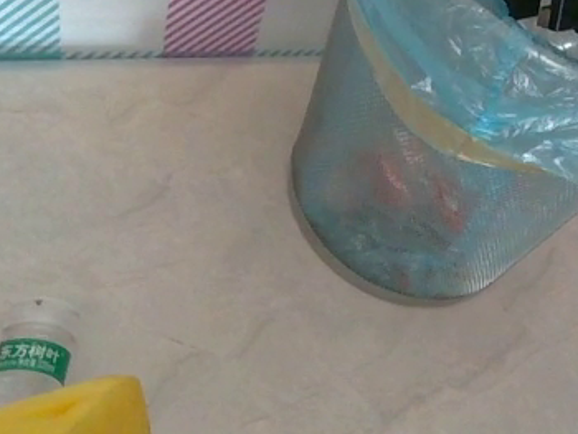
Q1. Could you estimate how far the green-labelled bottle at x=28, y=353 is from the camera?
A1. It's about 15.4 in away.

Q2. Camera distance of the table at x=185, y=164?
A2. I'd estimate 21.3 in.

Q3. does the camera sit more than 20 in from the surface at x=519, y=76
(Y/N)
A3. N.

